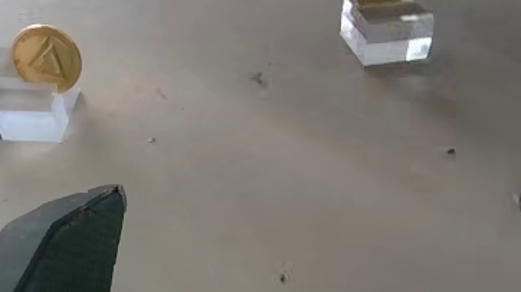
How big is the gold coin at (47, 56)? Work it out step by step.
Physical size ~ 2.3 cm
Endpoints: (12, 45), (80, 67)
Apparent size = sqrt((80 - 12)**2 + (67 - 45)**2) = 71 px
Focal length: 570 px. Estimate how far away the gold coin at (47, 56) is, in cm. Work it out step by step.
Distance = focal length * physical size / apparent size = 570 * 2.3 / 71 = 18.5 cm
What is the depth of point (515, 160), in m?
0.183
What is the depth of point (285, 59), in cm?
21.3
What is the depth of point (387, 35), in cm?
21.4
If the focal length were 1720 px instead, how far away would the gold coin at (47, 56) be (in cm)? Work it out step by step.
Distance = focal length * physical size / apparent size = 1720 * 2.3 / 71 = 55.7 cm
